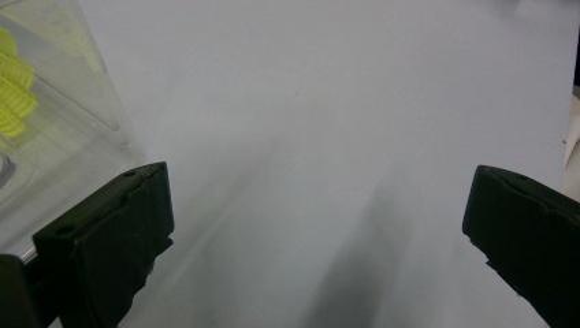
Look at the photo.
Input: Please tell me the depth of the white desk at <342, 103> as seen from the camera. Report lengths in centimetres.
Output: The depth of the white desk at <342, 103> is 16.9 cm.
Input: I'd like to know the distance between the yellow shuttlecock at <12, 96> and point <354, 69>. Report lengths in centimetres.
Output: From the yellow shuttlecock at <12, 96> to point <354, 69> it is 17.3 cm.
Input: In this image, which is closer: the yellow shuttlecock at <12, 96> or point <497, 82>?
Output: In this photo, of the yellow shuttlecock at <12, 96> and point <497, 82>, the one closer to the camera is the yellow shuttlecock at <12, 96>.
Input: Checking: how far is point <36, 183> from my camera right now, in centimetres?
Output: The camera sees point <36, 183> at a depth of 11.4 cm.
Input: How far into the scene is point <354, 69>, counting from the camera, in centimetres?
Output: The depth at point <354, 69> is 18.7 cm.
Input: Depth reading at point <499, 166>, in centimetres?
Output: The depth of point <499, 166> is 16.8 cm.
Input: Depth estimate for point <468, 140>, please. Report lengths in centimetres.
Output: Measured from the camera, point <468, 140> is 17.4 cm away.
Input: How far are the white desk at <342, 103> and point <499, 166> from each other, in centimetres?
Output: The straight-line distance between the white desk at <342, 103> and point <499, 166> is 9.6 cm.
